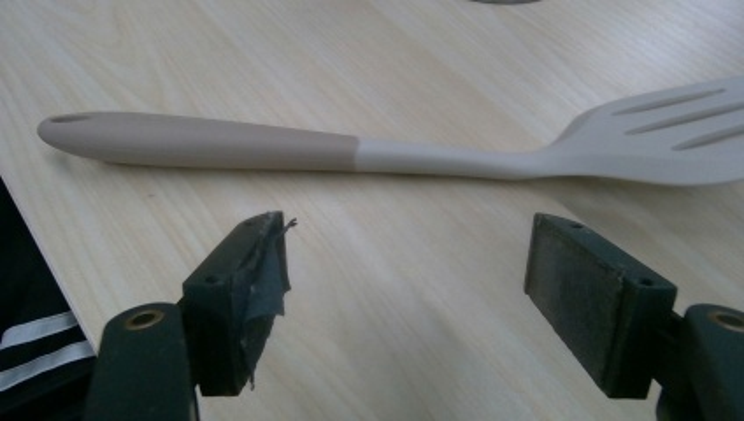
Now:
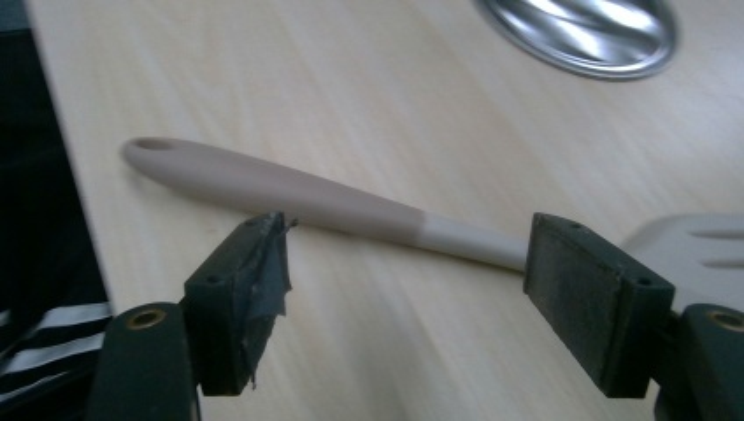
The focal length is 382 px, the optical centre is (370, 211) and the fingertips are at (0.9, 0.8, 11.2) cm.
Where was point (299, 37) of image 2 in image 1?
[210, 9]
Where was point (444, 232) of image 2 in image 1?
[380, 153]
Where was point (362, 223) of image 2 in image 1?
[298, 159]
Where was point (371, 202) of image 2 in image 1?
[303, 138]
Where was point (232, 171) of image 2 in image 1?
[158, 129]
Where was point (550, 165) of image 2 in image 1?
[476, 83]
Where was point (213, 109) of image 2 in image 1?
[132, 86]
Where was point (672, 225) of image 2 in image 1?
[596, 112]
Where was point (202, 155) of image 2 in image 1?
[124, 120]
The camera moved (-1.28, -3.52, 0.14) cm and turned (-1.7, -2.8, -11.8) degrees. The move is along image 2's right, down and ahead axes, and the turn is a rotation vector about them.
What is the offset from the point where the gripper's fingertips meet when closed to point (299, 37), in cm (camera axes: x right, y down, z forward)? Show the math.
Same point in image 1: (210, 9)
Lens distortion: small
With the camera's turn undone = (210, 9) rotated by (1.7, 2.8, 11.8) degrees = (274, -29)
Parallax in y = -29 − 37 = -66 px
Pixels from centre = -29 − 211 = -240 px
Depth = (focal length × move down − pixels from centre × move ahead) / parallax = (382 × (-3.52) − (-240) × 0.14) / (-66) = (-1344.64 − (-33.6)) / (-66) = -1311.04 / (-66) = 19.9 cm
Right of the camera = (x − centre x) × depth / focal length = (299 − 370) × 19.9 / 382 = -3.7 cm
Down from the camera = (y − centre y) × depth / focal length = (37 − 211) × 19.9 / 382 = -9.1 cm
From the fingertips = (right, down, depth) − fingertips = (-3.7, -9.1, 19.9) − (0.9, 0.8, 11.2) = (-4.6, -9.9, 8.7) cm
Between the fingers? no
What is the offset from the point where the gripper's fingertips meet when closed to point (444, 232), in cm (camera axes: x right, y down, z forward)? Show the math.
Same point in image 1: (380, 153)
Lens distortion: small
With the camera's turn undone = (380, 153) rotated by (1.7, 2.8, 11.8) degrees = (412, 146)
Parallax in y = 146 − 232 = -86 px
Pixels from centre = 146 − 211 = -65 px
Depth = (focal length × move down − pixels from centre × move ahead) / parallax = (382 × (-3.52) − (-65) × 0.14) / (-86) = (-1344.64 − (-9.1)) / (-86) = -1335.54 / (-86) = 15.5 cm
Right of the camera = (x − centre x) × depth / focal length = (444 − 370) × 15.5 / 382 = 3.0 cm
Down from the camera = (y − centre y) × depth / focal length = (232 − 211) × 15.5 / 382 = 0.9 cm
From the fingertips = (right, down, depth) − fingertips = (3.0, 0.9, 15.5) − (0.9, 0.8, 11.2) = (2.1, 0.1, 4.3) cm
Between the fingers? no
